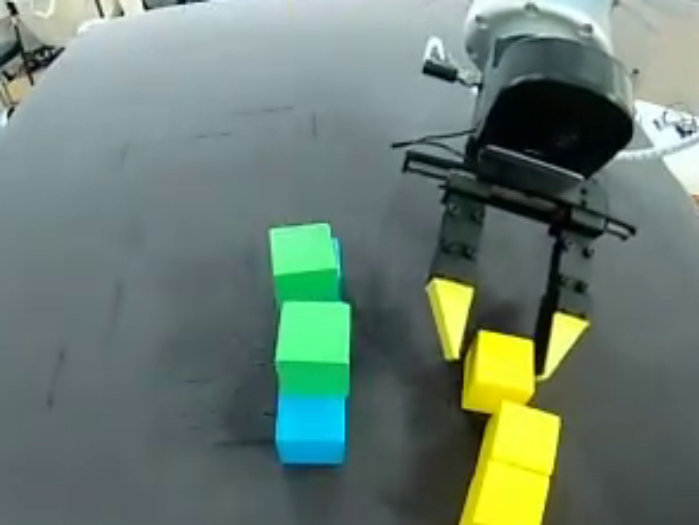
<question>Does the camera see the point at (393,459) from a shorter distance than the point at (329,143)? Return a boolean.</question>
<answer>true</answer>
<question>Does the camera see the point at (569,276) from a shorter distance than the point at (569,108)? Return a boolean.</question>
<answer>false</answer>
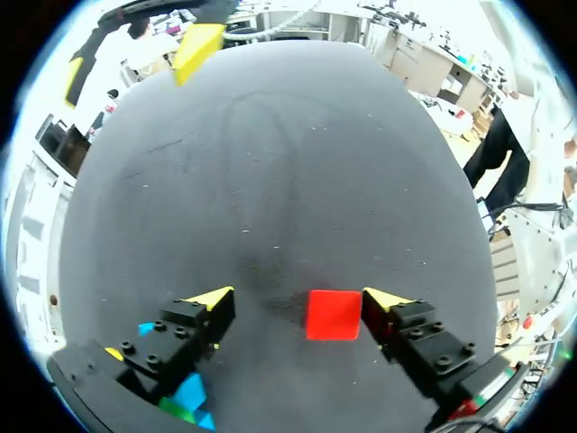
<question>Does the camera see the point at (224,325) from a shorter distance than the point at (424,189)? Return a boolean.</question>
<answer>true</answer>
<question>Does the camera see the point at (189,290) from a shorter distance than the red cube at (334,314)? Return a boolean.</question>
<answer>false</answer>
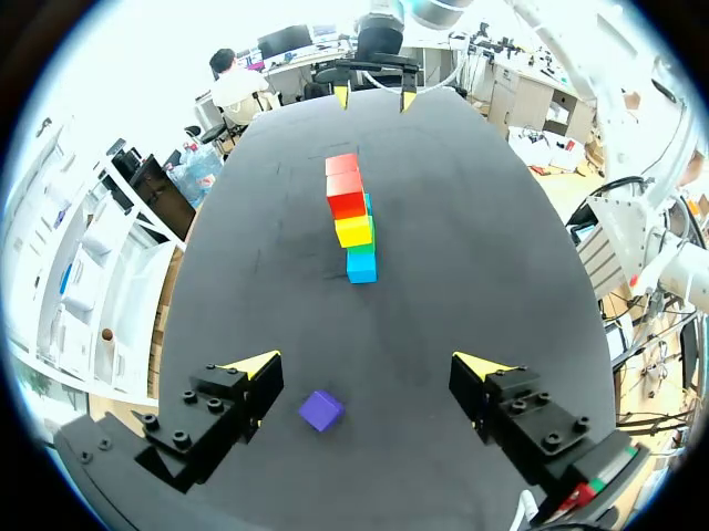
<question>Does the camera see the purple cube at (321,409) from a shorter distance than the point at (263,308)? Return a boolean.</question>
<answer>true</answer>
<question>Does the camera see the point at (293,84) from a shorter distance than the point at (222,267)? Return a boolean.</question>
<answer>false</answer>
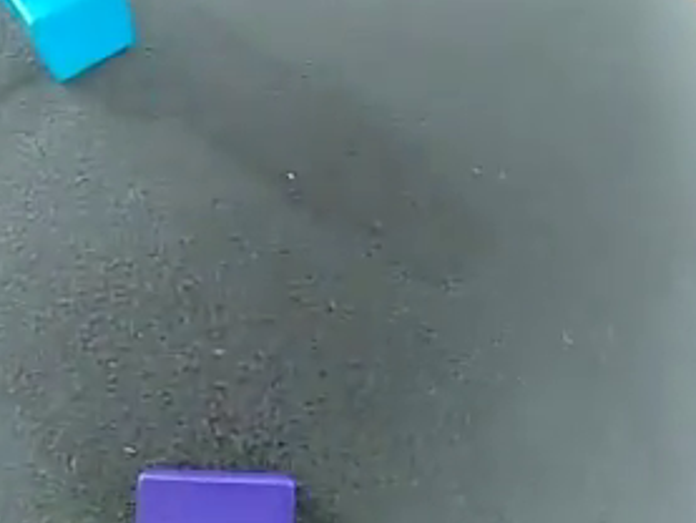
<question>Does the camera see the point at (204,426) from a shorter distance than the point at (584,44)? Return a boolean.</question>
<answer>true</answer>
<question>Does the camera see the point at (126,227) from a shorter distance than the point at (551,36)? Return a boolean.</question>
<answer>true</answer>
